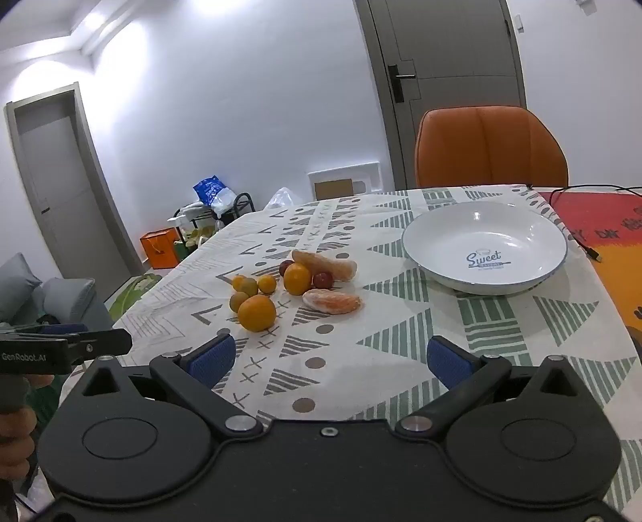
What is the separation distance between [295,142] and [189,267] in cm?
149.2

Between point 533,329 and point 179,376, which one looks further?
point 533,329

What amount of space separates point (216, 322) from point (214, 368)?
0.27 m

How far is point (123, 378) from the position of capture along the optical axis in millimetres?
64

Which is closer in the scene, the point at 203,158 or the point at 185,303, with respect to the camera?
the point at 185,303

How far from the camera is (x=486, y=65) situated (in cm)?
124.6

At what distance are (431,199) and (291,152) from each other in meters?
1.50

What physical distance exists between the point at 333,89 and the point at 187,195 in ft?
4.63

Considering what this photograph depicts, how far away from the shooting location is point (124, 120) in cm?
191.7

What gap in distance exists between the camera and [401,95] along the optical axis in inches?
58.55

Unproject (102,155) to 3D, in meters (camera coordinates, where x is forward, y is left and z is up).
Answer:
(2.026, 2.090, 1.009)

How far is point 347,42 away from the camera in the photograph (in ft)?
4.51

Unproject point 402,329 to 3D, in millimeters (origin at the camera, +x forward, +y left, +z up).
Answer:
(278, -69, -61)

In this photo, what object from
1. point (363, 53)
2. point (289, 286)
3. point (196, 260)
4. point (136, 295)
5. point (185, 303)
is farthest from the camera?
point (136, 295)

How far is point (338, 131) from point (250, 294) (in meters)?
1.57

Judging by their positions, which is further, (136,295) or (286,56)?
(136,295)

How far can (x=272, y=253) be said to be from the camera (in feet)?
1.57

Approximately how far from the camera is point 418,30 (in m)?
1.24

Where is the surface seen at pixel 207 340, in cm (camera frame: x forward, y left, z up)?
(32.8, 14.6, -8.9)

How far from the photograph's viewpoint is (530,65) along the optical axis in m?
1.06

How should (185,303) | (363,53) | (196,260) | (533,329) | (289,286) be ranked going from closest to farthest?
1. (533,329)
2. (289,286)
3. (185,303)
4. (196,260)
5. (363,53)

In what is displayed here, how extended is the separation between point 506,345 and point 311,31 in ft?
6.14

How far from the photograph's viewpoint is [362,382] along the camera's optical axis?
0.23 metres
